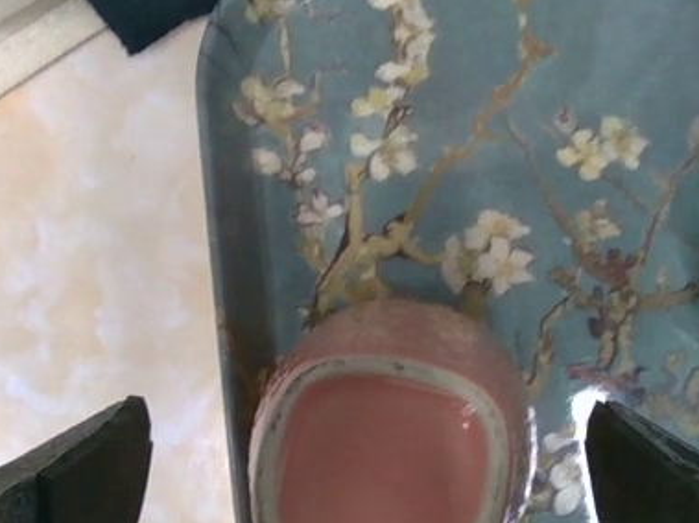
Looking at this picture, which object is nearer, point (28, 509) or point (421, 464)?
point (28, 509)

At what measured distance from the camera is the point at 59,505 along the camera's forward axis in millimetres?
107

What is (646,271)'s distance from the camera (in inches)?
8.62

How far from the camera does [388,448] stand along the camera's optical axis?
13.6cm

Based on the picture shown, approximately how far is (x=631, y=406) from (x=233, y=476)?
0.374 ft

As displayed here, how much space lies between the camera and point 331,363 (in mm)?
138

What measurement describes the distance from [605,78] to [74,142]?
155 mm

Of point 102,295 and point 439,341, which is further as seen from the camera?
point 102,295

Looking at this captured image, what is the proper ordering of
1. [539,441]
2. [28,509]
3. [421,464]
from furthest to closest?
[539,441] > [421,464] > [28,509]

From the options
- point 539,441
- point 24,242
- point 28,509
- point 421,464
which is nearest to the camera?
point 28,509

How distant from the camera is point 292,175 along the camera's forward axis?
0.756ft

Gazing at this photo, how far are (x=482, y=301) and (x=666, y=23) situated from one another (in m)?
0.10

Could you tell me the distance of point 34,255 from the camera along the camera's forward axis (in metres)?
0.24

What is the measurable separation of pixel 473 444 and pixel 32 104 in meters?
0.18

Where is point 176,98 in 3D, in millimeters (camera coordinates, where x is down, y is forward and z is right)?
(-47, 240, -50)

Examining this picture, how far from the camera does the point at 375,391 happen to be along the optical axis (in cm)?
13.7

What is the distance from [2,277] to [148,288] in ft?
0.14

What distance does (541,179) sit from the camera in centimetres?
22.4

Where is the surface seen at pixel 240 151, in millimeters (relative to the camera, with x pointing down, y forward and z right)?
(-31, 230, -30)

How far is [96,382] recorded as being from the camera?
0.23 meters

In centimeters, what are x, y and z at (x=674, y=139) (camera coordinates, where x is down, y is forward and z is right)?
(-3.4, 22.2, 9.2)

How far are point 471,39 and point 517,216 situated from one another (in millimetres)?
52

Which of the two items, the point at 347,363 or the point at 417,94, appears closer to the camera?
the point at 347,363
